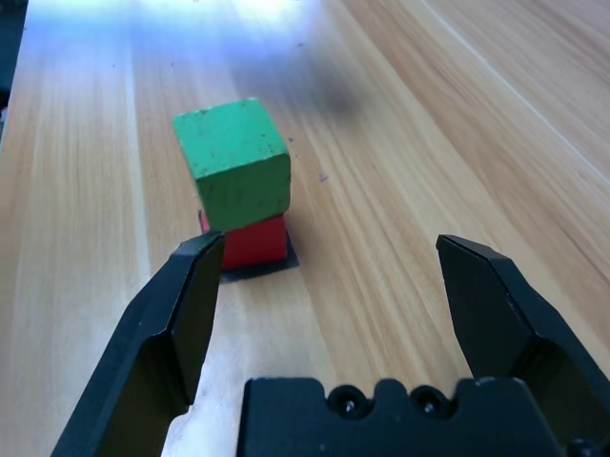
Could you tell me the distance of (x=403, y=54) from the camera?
1.111ft

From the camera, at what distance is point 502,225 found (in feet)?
0.761

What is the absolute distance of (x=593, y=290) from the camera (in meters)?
0.207

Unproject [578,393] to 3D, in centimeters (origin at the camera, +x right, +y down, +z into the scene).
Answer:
(5.3, 3.2, 7.1)

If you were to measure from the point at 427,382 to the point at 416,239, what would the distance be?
0.082 m

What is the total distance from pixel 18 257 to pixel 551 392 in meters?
0.250

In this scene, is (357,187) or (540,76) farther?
(540,76)

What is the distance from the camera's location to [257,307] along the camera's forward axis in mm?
197

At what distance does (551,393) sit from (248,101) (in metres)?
0.152

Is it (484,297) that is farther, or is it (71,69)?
(71,69)

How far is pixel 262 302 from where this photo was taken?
0.653 ft

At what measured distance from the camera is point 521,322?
0.271ft

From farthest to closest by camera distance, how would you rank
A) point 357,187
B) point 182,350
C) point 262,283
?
1. point 357,187
2. point 262,283
3. point 182,350

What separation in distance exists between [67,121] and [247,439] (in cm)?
29.9

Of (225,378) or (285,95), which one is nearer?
(225,378)

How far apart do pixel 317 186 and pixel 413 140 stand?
8.5 cm

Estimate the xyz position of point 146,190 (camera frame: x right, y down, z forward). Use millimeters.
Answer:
(-99, -24, 241)

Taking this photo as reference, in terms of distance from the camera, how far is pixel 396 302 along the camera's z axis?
20.1cm

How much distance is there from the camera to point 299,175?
0.825 feet

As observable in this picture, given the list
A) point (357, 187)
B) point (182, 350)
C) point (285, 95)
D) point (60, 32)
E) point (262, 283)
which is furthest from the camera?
point (60, 32)

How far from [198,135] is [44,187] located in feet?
0.486

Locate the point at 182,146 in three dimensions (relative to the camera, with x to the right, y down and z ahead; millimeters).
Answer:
(-48, -34, 154)

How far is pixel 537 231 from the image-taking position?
0.753 feet
